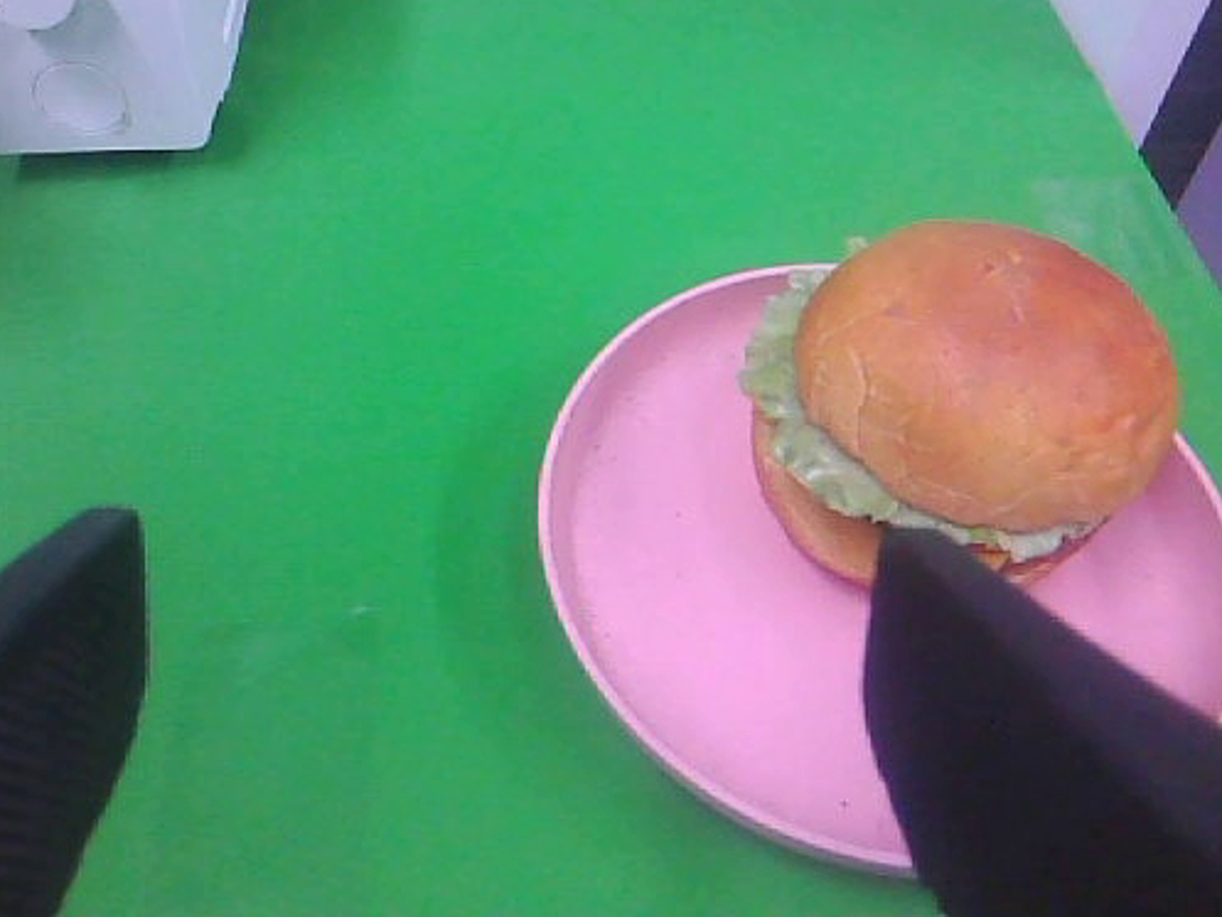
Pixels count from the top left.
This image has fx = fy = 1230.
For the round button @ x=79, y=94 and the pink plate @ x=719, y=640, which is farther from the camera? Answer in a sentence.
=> Between the round button @ x=79, y=94 and the pink plate @ x=719, y=640, the object deeper in the scene is the round button.
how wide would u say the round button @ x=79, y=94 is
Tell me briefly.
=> In reality, the round button @ x=79, y=94 is 3 centimetres wide.
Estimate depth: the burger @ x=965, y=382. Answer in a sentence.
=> The camera sees the burger @ x=965, y=382 at a depth of 32 centimetres.
